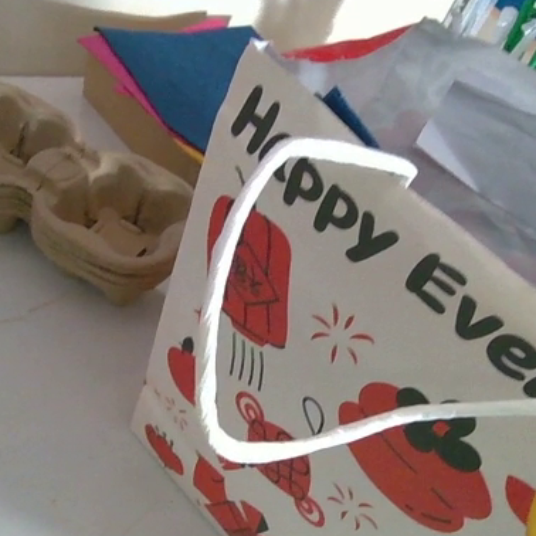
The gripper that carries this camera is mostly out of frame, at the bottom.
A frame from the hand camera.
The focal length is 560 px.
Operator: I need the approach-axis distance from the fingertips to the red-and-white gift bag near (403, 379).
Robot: Around 7.5 cm forward.
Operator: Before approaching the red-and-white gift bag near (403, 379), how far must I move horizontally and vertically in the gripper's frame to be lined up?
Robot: Move 4.6 cm right and 2.2 cm down.
